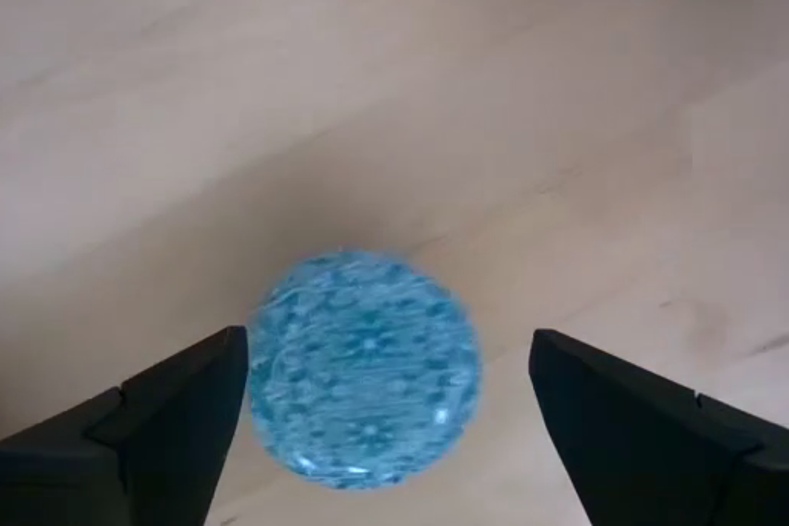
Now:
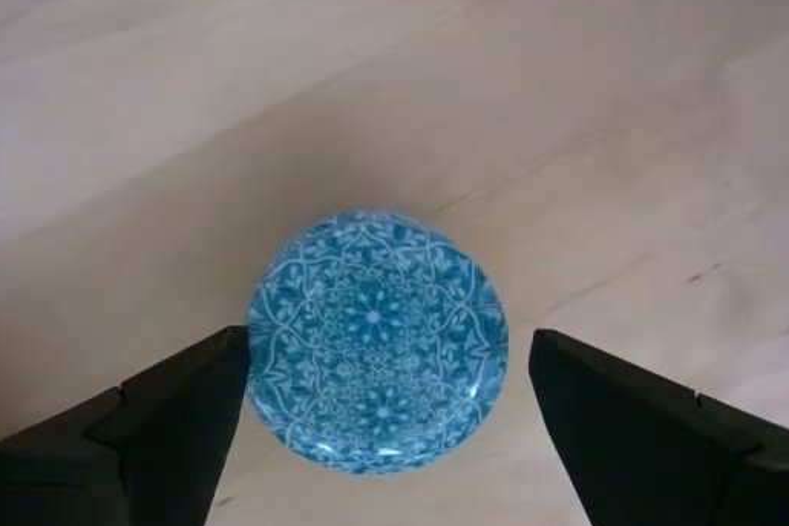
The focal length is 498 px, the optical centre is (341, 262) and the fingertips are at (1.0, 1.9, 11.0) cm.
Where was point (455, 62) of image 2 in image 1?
[439, 114]
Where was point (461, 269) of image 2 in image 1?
[448, 304]
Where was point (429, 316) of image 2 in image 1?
[417, 345]
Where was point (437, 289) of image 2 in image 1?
[425, 321]
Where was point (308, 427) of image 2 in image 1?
[301, 442]
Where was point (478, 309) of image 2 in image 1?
[458, 341]
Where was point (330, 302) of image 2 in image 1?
[331, 328]
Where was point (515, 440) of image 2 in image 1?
[488, 457]
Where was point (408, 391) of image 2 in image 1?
[394, 412]
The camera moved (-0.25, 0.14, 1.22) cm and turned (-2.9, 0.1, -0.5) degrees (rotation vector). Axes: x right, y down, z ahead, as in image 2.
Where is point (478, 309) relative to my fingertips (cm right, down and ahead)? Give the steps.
Match in image 1: (458, 341)
Lens distortion: small
Corrected for the turn = (458, 341) rotated by (2.9, -0.1, 0.5) degrees = (456, 316)
Shift in x = 456 - 478 = -22 px
Pixels from centre = 456 - 341 = 115 px
Depth = (focal length · move right - pixels from centre · move ahead) / shift = (498 · (-0.25) - 115 · 1.22) / (-22) = (-124.5 - 140.3) / (-22) = -264.8 / (-22) = 12.0 cm
Right of the camera = (x - centre x) · depth / focal length = (478 - 341) · 12.0 / 498 = 3.3 cm
Down from the camera = (y - centre y) · depth / focal length = (309 - 262) · 12.0 / 498 = 1.1 cm
Offset = (right, down, depth) - fingertips = (3.3, 1.1, 12.0) - (1.0, 1.9, 11.0) = (2.3, -0.8, 1.0) cm
Between the fingers? maybe
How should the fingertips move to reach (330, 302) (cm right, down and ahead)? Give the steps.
Match in image 1: (331, 328)
Lens distortion: small
Corrected for the turn = (331, 328) rotated by (2.9, -0.1, 0.5) degrees = (330, 302)
Shift in x = 330 - 330 = 0 px, too small to triangulate
Depth by eye ≈ 11.3 cm
Right of the camera = (x - centre x) · depth / focal length = (330 - 341) · 11.3 / 498 = -0.2 cm
Down from the camera = (y - centre y) · depth / focal length = (302 - 262) · 11.3 / 498 = 0.9 cm
Offset = (right, down, depth) - fingertips = (-0.2, 0.9, 11.3) - (1.0, 1.9, 11.0) = (-1.2, -1.0, 0.3) cm
Between the fingers? maybe
